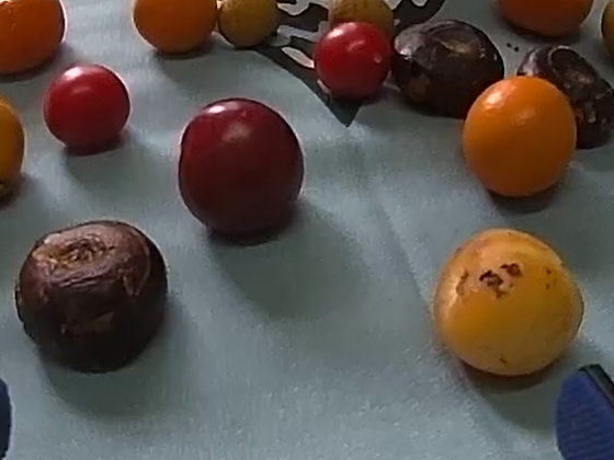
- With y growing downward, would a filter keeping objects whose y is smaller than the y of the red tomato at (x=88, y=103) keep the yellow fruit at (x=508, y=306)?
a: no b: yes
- a
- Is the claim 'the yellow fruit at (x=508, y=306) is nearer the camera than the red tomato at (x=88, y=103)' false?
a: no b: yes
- a
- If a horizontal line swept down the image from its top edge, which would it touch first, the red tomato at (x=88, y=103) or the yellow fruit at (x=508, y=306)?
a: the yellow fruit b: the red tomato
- b
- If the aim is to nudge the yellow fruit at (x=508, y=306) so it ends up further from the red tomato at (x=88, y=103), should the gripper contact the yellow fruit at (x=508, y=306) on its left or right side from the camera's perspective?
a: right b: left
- b
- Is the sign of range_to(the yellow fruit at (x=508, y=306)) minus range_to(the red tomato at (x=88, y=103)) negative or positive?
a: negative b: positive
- a
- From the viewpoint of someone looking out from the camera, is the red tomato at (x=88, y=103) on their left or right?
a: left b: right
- a
